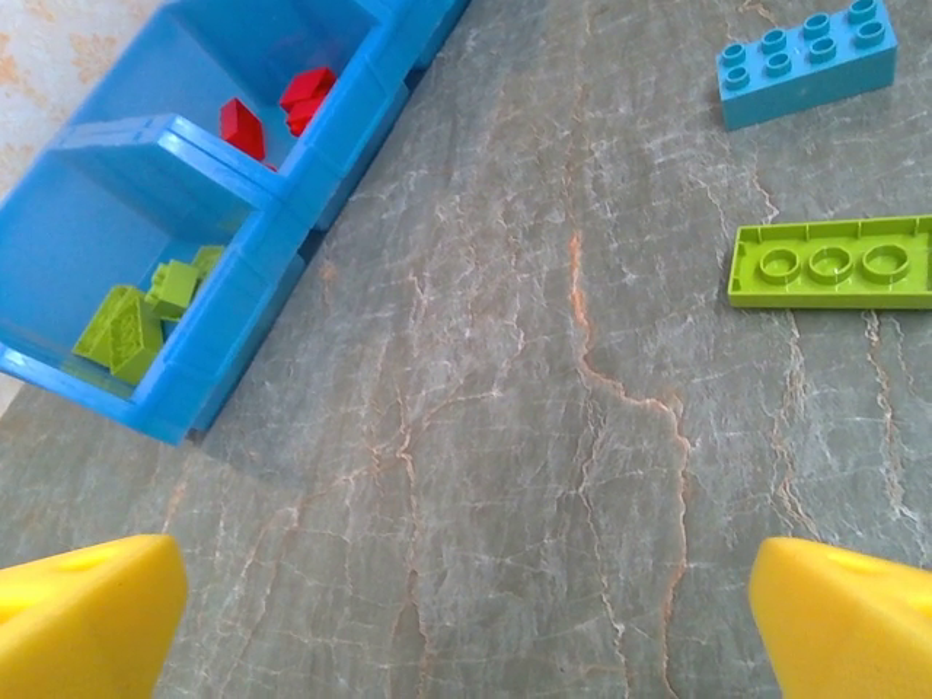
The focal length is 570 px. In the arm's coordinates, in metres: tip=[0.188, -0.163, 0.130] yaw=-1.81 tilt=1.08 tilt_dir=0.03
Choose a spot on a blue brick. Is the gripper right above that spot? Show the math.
Blue brick: at (806, 61)
Spot straight below the gripper: (646, 636)
Error right in the picture: about 0.110 m
Error up in the picture: about 0.209 m
Picture right, in the arm's axes = (cos(yaw), sin(yaw)) = (cos(-1.81), sin(-1.81)) = (-0.237, -0.972)
Picture up, in the arm's axes = (-sin(yaw), cos(yaw)) = (0.972, -0.237)
Move = error right * picture right + error up * picture up = 0.110 * (-0.237, -0.972) + 0.209 * (0.972, -0.237) = (0.177, -0.156) m
New position = tip + move = (0.188, -0.163) + (0.177, -0.156) = (0.365, -0.319) m
Length of the move = sqrt(0.177^2 + (-0.156)^2) = 0.236 m
Lined up (within 0.02 m)? 0.236 >= 0.02, so no
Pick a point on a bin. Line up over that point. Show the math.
Bin: at (219, 313)
Spot straight below the gripper: (646, 636)
Error right in the picture: about -0.198 m
Error up in the picture: about 0.171 m
Picture right, in the arm's axes = (cos(yaw), sin(yaw)) = (cos(-1.81), sin(-1.81)) = (-0.237, -0.972)
Picture up, in the arm's axes = (-sin(yaw), cos(yaw)) = (0.972, -0.237)
Move = error right * picture right + error up * picture up = -0.198 * (-0.237, -0.972) + 0.171 * (0.972, -0.237) = (0.213, 0.152) m
New position = tip + move = (0.188, -0.163) + (0.213, 0.152) = (0.401, -0.011) m
Length of the move = sqrt(0.213^2 + 0.152^2) = 0.262 m
Lined up before the move (within 0.02 m)? 0.262 >= 0.02, so no
